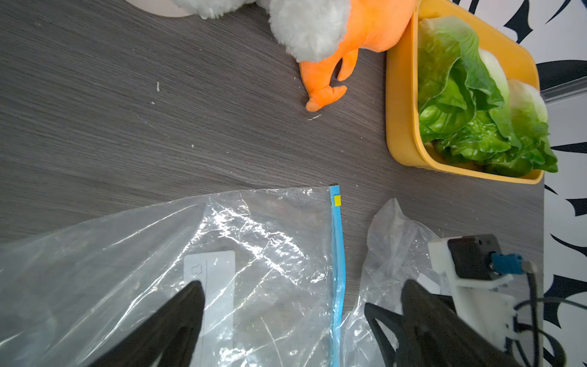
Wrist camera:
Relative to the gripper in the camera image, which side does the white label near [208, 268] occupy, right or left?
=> left
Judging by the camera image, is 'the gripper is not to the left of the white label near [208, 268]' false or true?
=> true
